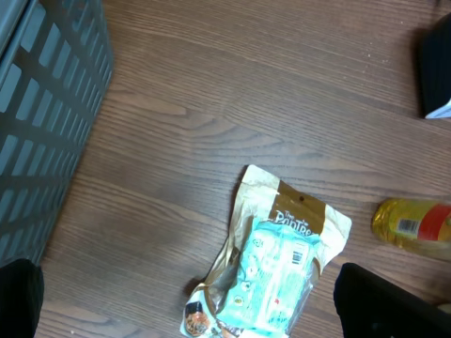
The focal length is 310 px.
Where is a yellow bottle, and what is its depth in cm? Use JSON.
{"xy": [431, 228], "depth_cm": 31.1}
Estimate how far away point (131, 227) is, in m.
0.39
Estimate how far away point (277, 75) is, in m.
0.40
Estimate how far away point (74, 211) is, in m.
0.39
